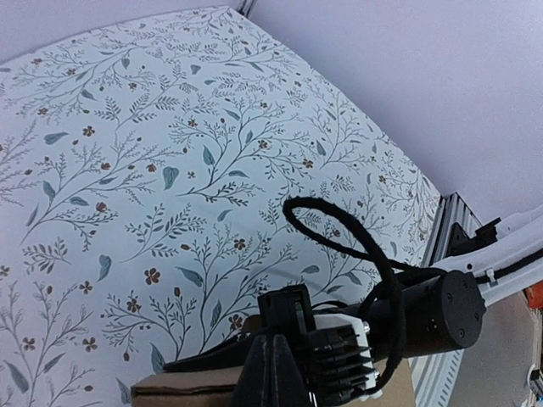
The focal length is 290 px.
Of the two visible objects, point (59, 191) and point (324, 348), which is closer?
point (324, 348)

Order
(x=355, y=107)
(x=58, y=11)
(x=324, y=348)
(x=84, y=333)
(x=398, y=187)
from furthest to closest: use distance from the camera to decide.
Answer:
(x=355, y=107) → (x=398, y=187) → (x=58, y=11) → (x=84, y=333) → (x=324, y=348)

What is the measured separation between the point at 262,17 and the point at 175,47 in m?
0.346

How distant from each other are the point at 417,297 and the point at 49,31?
604mm

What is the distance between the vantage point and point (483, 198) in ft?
1.904

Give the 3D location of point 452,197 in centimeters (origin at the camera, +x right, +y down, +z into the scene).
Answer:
(45.0, -0.4, 61.3)

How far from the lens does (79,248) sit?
9.61 inches

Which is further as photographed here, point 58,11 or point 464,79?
point 464,79

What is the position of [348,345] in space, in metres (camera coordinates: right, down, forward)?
(0.034, 0.063, 0.111)

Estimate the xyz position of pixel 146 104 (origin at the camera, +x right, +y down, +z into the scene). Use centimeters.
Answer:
(-17.2, -13.3, 36.8)

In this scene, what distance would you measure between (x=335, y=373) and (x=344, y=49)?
0.677 metres

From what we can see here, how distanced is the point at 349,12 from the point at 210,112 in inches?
16.65

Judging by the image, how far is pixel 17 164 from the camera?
248 millimetres

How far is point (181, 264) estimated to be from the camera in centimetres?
28.4

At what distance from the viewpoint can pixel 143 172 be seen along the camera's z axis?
31.7cm

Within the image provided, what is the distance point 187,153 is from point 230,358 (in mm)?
264

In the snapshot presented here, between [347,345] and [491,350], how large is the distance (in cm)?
57.4

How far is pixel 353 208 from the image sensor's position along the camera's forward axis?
16.93 inches

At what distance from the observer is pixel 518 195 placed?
0.512m

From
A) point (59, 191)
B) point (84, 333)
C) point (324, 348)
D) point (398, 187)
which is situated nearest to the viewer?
point (324, 348)

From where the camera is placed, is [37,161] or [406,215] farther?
[406,215]

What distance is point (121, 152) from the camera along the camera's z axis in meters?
0.317

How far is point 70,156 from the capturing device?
0.932 ft
